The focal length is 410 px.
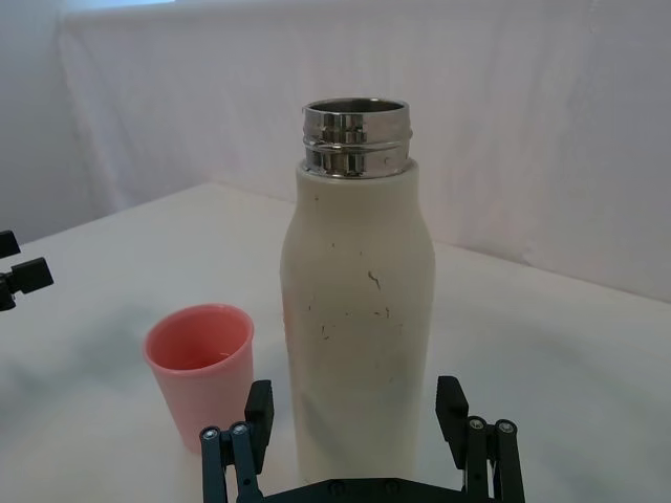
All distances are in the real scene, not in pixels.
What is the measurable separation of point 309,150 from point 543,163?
1.207 ft

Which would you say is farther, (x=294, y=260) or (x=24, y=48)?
(x=24, y=48)

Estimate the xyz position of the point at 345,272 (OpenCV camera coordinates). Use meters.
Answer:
(0.002, 0.005, 0.146)

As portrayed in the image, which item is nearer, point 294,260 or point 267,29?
point 294,260

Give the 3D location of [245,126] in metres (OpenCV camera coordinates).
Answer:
(-0.149, -0.211, 0.658)

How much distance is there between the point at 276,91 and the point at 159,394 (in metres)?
0.44

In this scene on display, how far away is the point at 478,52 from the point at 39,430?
508 millimetres

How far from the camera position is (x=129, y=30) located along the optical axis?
0.72 m

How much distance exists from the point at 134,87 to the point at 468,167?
0.66 meters

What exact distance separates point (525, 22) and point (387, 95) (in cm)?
16.4

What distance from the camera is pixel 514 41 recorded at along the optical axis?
1.304 feet

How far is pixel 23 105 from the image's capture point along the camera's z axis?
2.794 ft

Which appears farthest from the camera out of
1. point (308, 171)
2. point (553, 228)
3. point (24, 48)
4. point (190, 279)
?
point (24, 48)

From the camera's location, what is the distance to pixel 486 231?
0.50 m

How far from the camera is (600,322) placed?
394 mm

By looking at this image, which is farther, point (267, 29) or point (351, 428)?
point (267, 29)

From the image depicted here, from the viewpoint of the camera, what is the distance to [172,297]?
1.482 ft

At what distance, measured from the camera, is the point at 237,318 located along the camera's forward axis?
28.1 cm

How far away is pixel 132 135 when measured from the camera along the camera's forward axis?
861mm

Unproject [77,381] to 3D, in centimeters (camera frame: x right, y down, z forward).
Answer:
(-21.7, 10.3, 33.9)

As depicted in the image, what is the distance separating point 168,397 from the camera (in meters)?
0.25

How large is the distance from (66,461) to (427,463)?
0.24 m

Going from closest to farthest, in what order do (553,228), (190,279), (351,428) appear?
(351,428) → (553,228) → (190,279)
